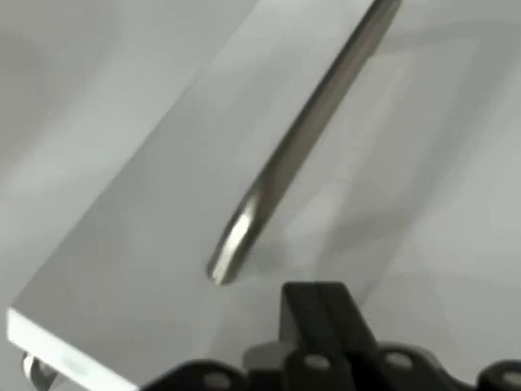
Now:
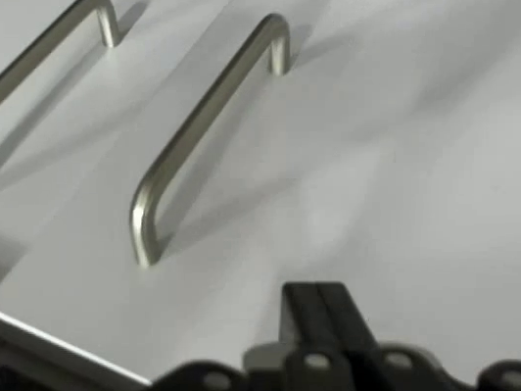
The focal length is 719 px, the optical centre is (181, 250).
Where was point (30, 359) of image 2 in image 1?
out of view
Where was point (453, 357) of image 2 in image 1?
out of view
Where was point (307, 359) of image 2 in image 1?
on the gripper
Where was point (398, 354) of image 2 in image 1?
on the gripper
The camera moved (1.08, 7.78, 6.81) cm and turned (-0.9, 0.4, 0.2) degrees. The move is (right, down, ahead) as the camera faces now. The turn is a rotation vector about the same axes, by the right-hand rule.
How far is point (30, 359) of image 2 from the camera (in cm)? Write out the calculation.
Match in image 1: out of view, so can't triangulate
Estimated depth ≈ 21.2 cm
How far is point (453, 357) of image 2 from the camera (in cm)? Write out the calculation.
Match in image 1: out of view, so can't triangulate
Estimated depth ≈ 19.8 cm
